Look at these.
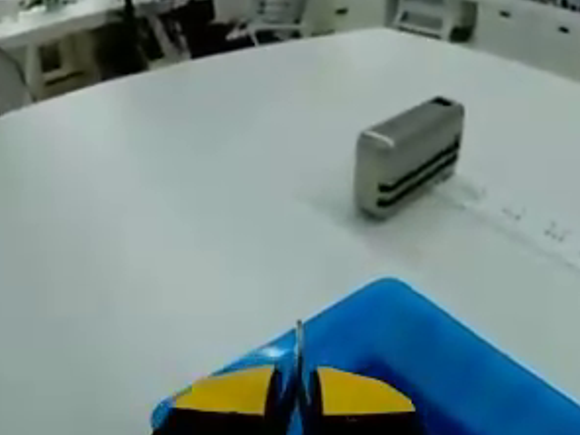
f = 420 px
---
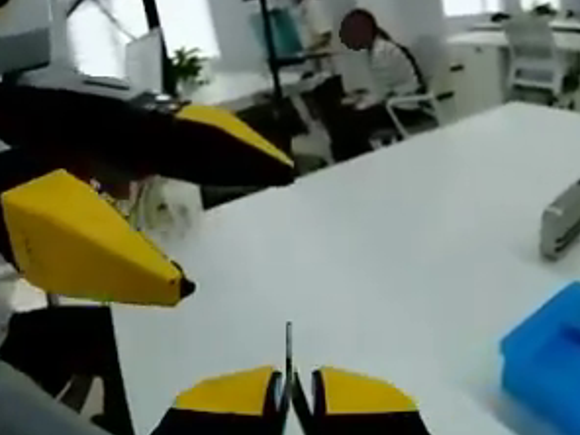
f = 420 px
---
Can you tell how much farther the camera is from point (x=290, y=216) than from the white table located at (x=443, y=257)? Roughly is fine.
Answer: 20 centimeters
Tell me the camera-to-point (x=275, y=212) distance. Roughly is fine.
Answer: 73 centimeters
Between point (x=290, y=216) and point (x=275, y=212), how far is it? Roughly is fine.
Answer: 4 centimeters
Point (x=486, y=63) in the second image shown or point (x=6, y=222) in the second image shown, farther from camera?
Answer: point (x=486, y=63) in the second image shown
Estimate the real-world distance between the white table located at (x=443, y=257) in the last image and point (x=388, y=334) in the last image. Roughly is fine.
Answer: 15 centimeters
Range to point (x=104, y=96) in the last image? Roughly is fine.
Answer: 15 centimeters
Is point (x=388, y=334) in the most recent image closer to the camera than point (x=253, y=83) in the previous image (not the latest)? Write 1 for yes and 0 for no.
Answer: 1
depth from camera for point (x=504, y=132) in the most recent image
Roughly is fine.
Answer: 87 centimeters
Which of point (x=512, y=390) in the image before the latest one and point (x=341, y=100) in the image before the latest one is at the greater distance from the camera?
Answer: point (x=341, y=100) in the image before the latest one
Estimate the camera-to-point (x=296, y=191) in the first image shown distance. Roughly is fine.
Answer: 34 centimeters
